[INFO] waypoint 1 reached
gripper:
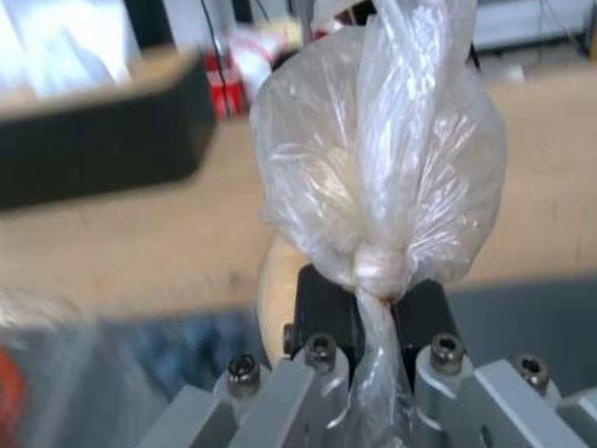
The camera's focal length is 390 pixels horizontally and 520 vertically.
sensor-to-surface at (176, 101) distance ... 38.6 cm.
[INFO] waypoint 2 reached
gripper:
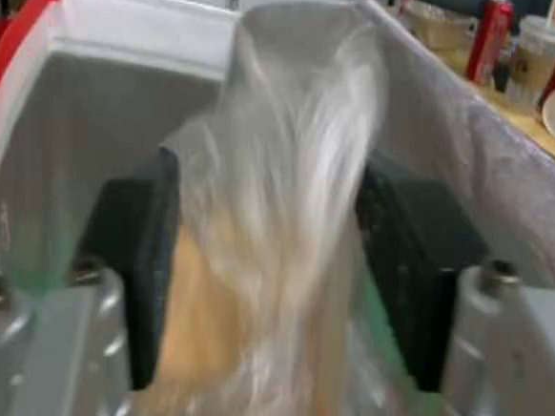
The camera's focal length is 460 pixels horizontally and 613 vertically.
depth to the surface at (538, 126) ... 107.0 cm.
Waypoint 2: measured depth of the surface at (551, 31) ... 100.4 cm.
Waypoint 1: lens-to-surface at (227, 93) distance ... 81.5 cm.
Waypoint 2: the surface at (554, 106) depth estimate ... 103.8 cm.
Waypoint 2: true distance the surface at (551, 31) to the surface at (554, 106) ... 11.8 cm.
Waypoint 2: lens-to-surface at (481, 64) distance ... 110.9 cm.
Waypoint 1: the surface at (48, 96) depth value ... 41.6 cm.
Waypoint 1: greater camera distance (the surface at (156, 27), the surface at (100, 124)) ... The surface at (156, 27).
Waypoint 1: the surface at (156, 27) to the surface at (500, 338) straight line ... 57.9 cm.
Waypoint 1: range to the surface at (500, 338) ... 21.9 cm.
